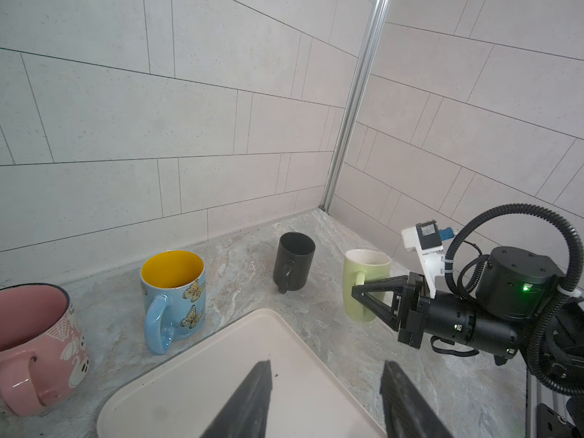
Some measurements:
Suppose the image is a map with north at the bottom. Is the pink ghost-print mug @ (37, 353) north of the light green mug @ (368, 265)?
a) yes
b) no
a) yes
If this photo were mirrored horizontally, on which side of the gripper would the pink ghost-print mug @ (37, 353) appear, right or left?
a) right
b) left
a) right
If the light green mug @ (368, 265) were nudged slightly to the right from the camera's view, would the light green mug @ (368, 265) and the pink ghost-print mug @ (37, 353) end up closer together or further apart?
a) further apart
b) closer together
a) further apart
